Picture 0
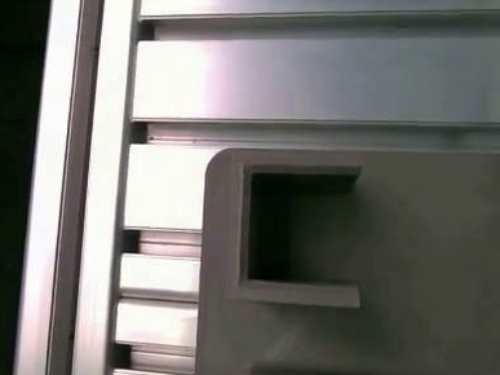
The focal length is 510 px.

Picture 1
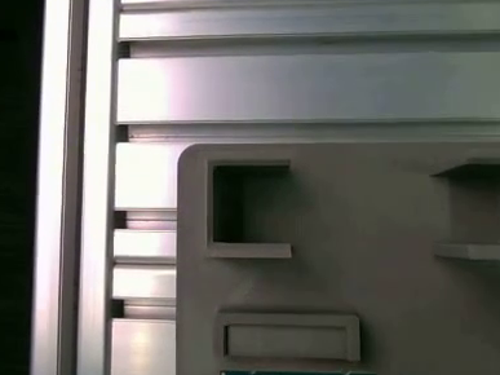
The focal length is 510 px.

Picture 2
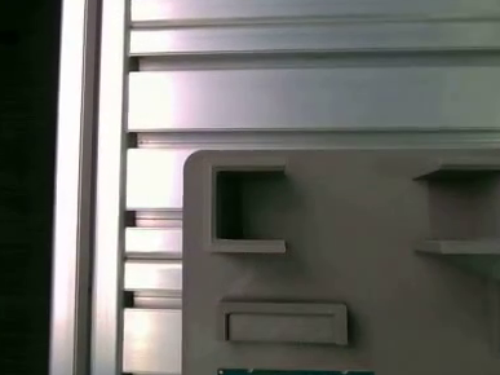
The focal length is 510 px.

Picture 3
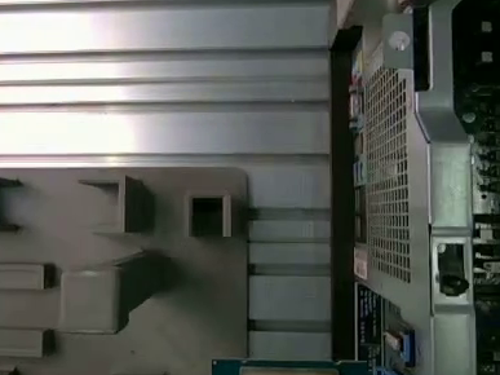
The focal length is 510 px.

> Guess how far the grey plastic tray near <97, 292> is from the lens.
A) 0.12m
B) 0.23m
B)
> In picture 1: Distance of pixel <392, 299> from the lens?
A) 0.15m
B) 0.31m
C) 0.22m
C)
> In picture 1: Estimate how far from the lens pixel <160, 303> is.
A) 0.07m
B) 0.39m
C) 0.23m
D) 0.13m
C)
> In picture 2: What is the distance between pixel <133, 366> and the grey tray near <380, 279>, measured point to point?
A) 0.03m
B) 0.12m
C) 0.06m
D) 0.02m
B)
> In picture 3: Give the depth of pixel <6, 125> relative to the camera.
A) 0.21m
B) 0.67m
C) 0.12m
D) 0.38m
D)
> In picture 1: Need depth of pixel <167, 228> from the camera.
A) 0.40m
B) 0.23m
B)
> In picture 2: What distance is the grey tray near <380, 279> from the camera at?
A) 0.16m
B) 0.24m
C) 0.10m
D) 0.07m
B)
